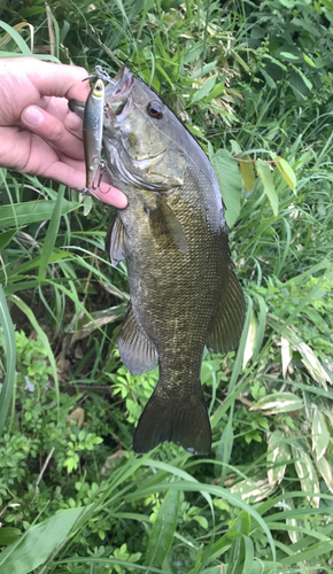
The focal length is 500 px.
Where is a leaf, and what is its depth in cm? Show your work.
Pixel: (41, 339)
Edges: (16, 295), (59, 403)
Apparent size = sqrt((59 - 16)**2 + (403 - 295)**2) = 116 px
True size ~ 11.0 cm
Distance = focal length * true size / apparent size = 500 * 11.0 / 116 = 47.4 cm
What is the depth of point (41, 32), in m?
0.530
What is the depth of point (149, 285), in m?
0.355
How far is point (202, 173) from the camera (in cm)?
33.9
